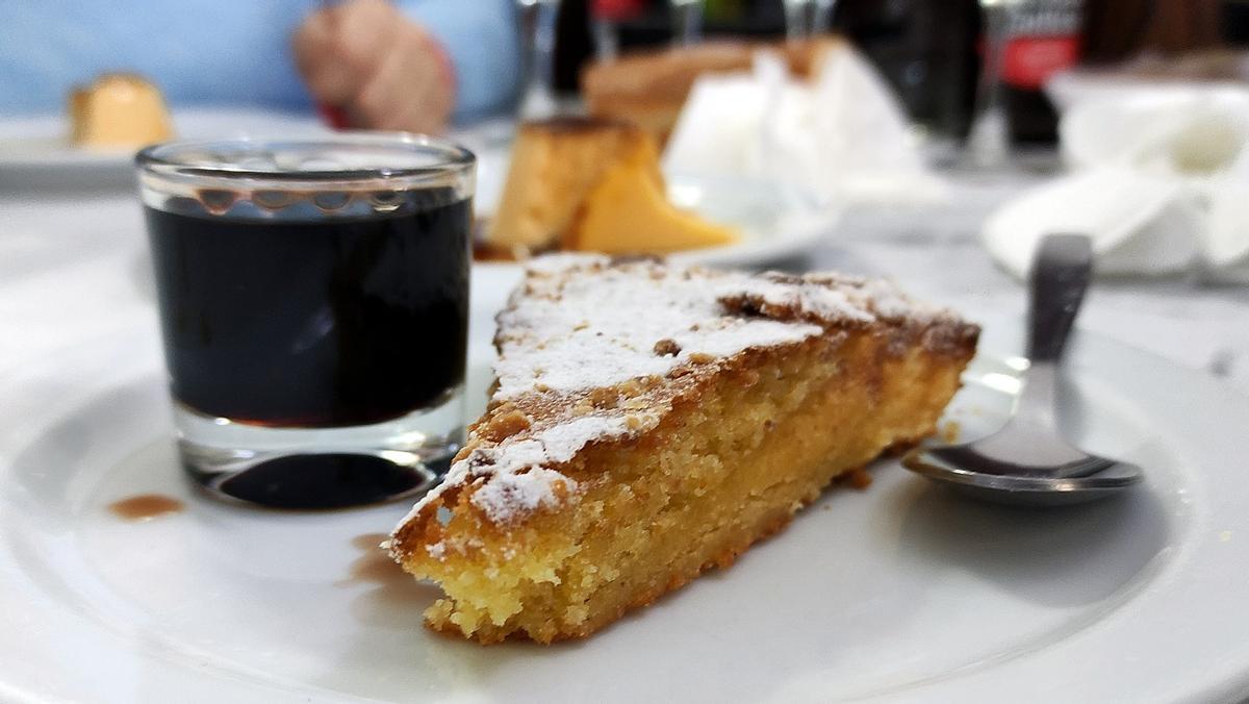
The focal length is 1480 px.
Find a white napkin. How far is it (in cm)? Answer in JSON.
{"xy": [804, 131], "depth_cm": 52.1}
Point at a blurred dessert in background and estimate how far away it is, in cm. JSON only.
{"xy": [676, 76], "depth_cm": 58.1}
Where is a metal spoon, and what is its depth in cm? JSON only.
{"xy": [1033, 421], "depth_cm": 24.7}
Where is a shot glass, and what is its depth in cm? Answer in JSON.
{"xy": [312, 312], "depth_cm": 23.3}
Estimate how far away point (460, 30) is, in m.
0.828
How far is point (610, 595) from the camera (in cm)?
20.9
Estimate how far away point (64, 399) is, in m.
0.259
